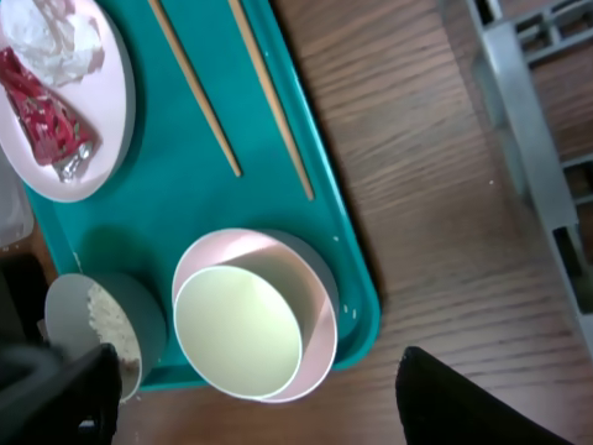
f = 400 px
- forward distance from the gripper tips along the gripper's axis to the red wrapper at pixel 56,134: 27.3 centimeters
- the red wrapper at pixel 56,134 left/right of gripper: left
